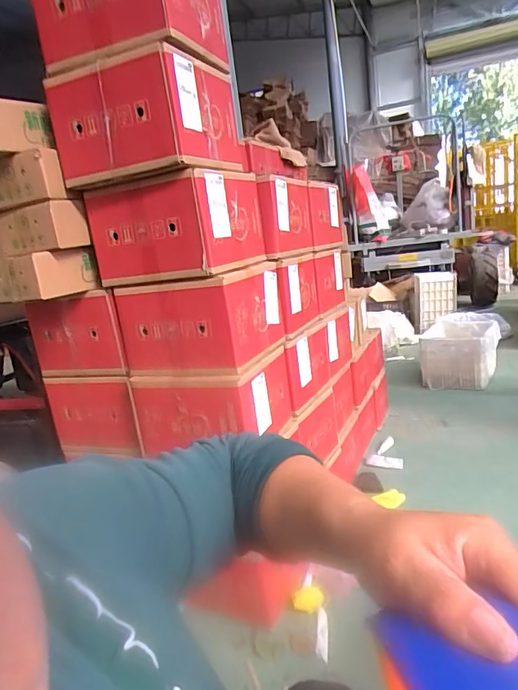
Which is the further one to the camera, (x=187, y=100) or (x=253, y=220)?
(x=253, y=220)

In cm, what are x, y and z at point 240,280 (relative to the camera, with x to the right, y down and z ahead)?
(-4.0, -14.1, 105.6)

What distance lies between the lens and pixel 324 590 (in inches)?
49.00

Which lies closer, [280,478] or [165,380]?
[280,478]

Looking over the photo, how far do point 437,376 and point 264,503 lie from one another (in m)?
2.55

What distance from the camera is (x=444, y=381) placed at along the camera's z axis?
2.71m

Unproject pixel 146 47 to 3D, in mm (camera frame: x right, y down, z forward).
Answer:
(-215, -573, 927)

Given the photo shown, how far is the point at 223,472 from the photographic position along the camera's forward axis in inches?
16.09

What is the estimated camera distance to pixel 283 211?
127.9 cm

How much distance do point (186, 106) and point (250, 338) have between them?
0.51 m

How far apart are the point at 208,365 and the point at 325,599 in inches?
26.83

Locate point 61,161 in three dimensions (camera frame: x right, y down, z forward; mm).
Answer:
(-439, -407, 1071)

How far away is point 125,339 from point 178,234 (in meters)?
0.30

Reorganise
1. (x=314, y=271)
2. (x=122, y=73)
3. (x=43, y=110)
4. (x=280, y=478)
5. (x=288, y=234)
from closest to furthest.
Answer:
(x=280, y=478) → (x=122, y=73) → (x=43, y=110) → (x=288, y=234) → (x=314, y=271)

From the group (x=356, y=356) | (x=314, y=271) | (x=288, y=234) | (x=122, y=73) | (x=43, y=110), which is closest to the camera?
(x=122, y=73)

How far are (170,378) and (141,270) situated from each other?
0.25 m

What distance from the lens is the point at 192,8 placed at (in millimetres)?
1061

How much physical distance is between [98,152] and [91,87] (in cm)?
12.7

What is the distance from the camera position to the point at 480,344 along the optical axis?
260.4 cm

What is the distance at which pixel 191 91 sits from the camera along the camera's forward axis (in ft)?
3.25

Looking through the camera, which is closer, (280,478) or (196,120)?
(280,478)

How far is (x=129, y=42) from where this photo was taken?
0.95 m

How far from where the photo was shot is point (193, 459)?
40.3cm
